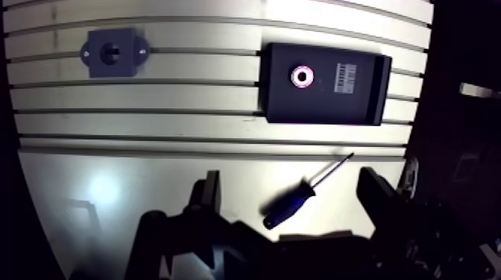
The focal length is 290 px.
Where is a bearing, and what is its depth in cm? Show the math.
Pixel: (302, 77)
Endpoints: (302, 66), (302, 87)
Size in the image = 87 - 66 = 21 px
True size ≈ 3.3 cm
Distance = focal length * true size / size in the image = 290 * 3.3 / 21 = 45.6 cm
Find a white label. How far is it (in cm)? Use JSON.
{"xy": [347, 77], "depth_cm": 44.8}
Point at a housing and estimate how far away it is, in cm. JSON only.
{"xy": [112, 53], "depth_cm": 39.9}
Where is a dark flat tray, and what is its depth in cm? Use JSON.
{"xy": [329, 104], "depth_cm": 46.7}
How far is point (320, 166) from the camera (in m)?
0.513
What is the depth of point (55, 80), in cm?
41.3
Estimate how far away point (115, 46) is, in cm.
39.1
